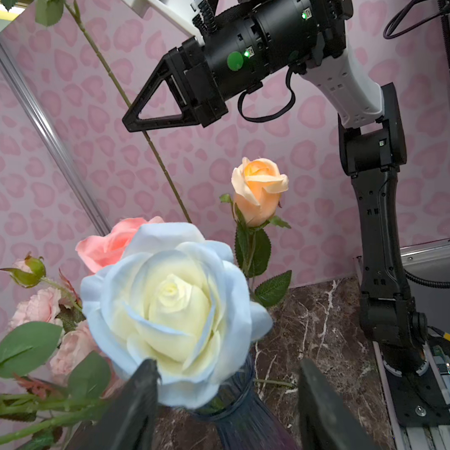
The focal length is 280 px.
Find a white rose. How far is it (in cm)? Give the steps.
Position in the image: (170, 309)
Edges: (123, 255), (232, 375)
Apparent size = √((232 - 123)² + (375 - 255)²) = 162 px
Actual size ≈ 7.4 cm
Distance = focal length × actual size / apparent size = 280 × 7.4 / 162 = 12.8 cm
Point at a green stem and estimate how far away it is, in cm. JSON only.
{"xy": [75, 417], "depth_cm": 19.7}
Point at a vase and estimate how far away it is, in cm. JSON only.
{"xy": [256, 440], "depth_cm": 36.2}
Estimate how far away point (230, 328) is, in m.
0.12
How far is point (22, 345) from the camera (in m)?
0.18
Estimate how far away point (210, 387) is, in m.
0.12
